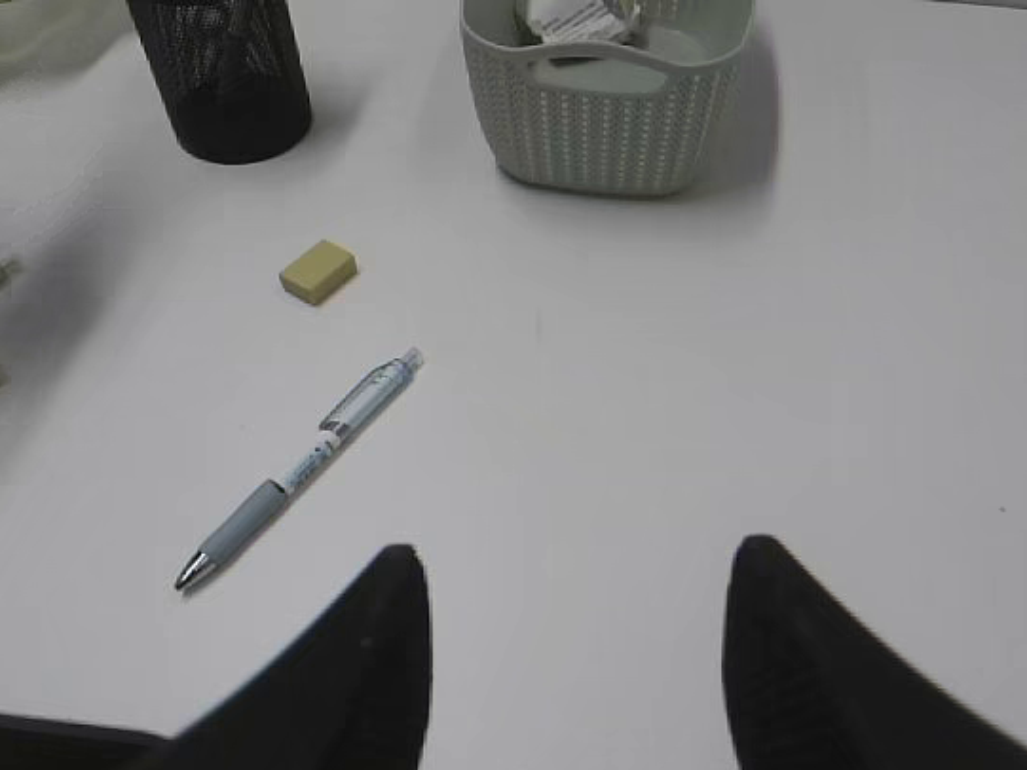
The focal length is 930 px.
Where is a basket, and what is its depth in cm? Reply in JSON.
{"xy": [595, 114], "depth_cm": 46.3}
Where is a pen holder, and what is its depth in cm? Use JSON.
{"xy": [223, 55], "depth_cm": 47.8}
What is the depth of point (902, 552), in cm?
38.5
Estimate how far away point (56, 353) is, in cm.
43.4
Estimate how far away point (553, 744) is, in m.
0.333
